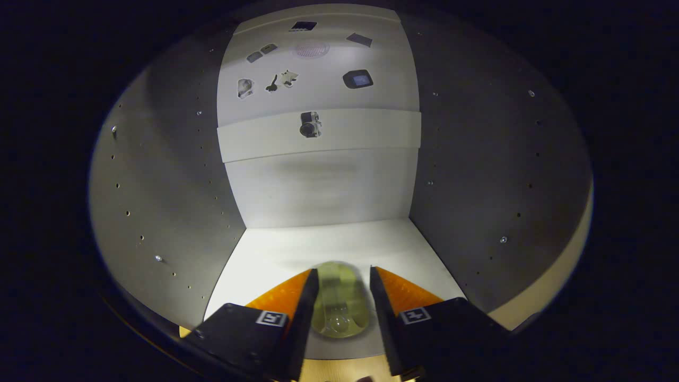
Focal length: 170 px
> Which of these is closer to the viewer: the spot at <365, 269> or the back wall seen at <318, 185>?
Going with the spot at <365, 269>.
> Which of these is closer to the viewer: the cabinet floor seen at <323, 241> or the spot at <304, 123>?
Going with the spot at <304, 123>.
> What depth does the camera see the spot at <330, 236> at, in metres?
I'd say 0.295 metres.
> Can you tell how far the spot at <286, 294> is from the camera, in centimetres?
Estimated at 9.5 centimetres.
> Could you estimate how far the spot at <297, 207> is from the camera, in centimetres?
I'd estimate 30.6 centimetres.
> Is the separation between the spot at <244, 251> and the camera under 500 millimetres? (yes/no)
yes
